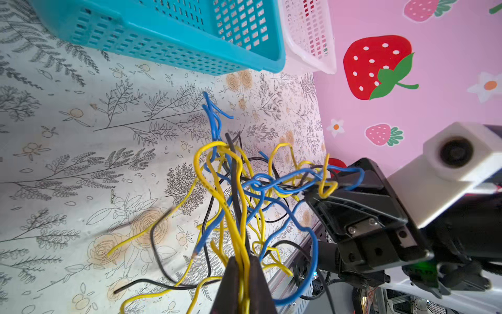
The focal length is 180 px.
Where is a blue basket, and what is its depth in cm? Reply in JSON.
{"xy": [173, 33], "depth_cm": 12.5}
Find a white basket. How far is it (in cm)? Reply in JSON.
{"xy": [306, 20], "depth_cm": 44.4}
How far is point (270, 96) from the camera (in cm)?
39.9
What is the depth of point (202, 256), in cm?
24.0
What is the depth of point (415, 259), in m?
0.15
